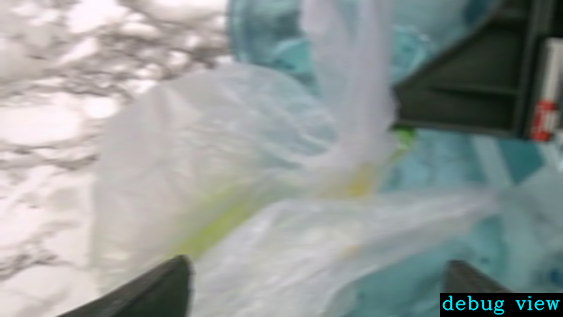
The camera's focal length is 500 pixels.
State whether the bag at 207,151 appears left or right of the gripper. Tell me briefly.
Easy: left.
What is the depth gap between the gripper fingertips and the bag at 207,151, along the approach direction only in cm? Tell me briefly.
About 13.8 centimeters.
